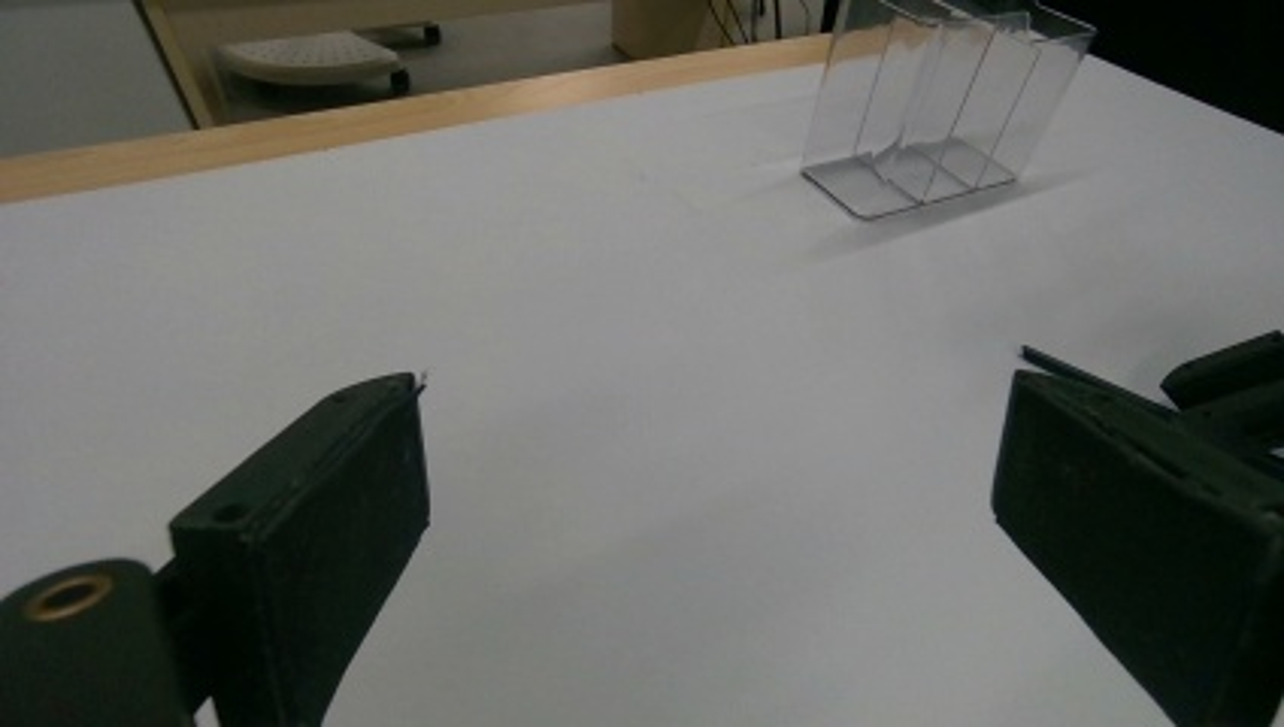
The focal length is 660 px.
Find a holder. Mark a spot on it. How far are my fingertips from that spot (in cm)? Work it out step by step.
Where the fingertips would meet: pixel (699, 407), depth ≈ 11.4 cm
Holder: pixel (946, 71), depth ≈ 29.9 cm
Ahead = object depth - fingertip depth = 29.9 - 11.4 = 18.5 cm
Right of the fingertips ≈ 12.9 cm
Down from the fingertips ≈ -14.2 cm
Distance = √(ahead² + right² + down²) = √(18.5² + 12.9² + (-14.2)²) = 26.7 cm
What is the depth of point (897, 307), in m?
0.300
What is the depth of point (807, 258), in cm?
32.3
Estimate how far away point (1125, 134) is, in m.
0.444
